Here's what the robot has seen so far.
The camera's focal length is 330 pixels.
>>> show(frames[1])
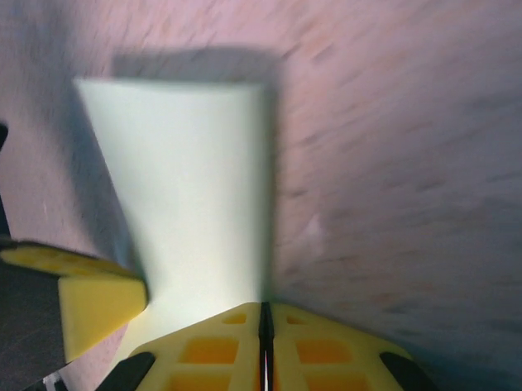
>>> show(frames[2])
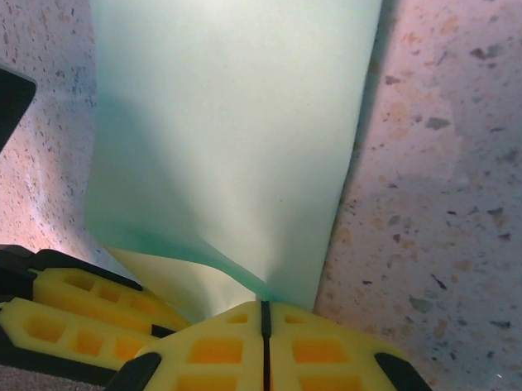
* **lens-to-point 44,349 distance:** 0.08m
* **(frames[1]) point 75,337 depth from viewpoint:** 0.13m
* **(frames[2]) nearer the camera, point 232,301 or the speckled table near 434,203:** the speckled table near 434,203
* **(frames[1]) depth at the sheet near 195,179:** 0.11m
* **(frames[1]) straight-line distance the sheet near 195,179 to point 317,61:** 0.06m
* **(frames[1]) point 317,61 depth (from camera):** 0.07m
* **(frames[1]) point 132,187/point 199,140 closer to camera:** point 199,140
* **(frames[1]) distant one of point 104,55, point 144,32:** point 104,55
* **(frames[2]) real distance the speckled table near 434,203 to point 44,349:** 0.09m
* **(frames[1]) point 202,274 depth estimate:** 0.12m
